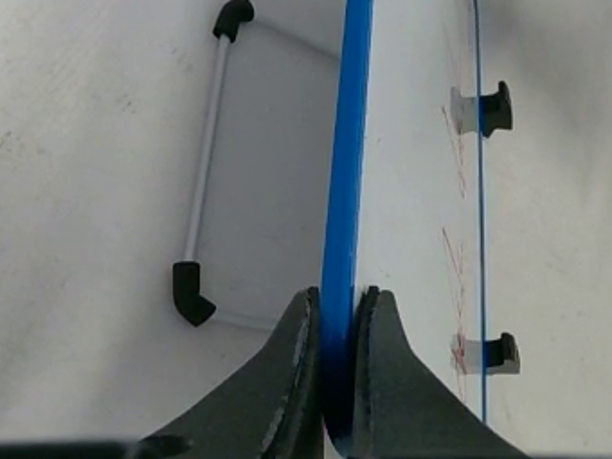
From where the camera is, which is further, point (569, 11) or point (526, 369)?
point (569, 11)

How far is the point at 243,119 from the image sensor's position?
0.324m

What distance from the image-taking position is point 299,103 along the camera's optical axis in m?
0.346

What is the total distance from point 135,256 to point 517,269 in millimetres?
221

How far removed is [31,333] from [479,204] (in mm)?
234

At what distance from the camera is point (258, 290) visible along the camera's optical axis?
30.2cm

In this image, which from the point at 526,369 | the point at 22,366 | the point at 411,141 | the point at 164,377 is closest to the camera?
the point at 411,141

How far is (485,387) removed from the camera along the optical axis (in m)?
0.350

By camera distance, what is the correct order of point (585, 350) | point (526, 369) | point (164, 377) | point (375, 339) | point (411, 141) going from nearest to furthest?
point (375, 339) → point (411, 141) → point (164, 377) → point (526, 369) → point (585, 350)

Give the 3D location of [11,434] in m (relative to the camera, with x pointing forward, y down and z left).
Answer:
(0.238, 0.066, 0.095)

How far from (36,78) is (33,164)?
0.035 m

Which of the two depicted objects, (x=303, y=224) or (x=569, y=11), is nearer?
(x=303, y=224)

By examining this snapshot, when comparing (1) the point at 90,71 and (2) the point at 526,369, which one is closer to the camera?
(1) the point at 90,71

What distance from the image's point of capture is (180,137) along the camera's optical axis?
0.304m

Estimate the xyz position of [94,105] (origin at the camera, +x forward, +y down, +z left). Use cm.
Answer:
(28.7, -4.9, 8.3)

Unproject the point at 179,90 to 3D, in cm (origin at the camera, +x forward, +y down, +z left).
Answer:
(31.1, -6.0, 5.4)

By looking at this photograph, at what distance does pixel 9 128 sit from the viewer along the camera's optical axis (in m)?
0.267

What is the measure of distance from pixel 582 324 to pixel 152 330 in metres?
0.266

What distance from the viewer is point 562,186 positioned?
0.445 m

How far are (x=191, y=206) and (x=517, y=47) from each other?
0.909ft

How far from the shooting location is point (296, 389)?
9.5 cm

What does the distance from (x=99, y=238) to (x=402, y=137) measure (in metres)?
0.127

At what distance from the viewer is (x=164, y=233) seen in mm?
287
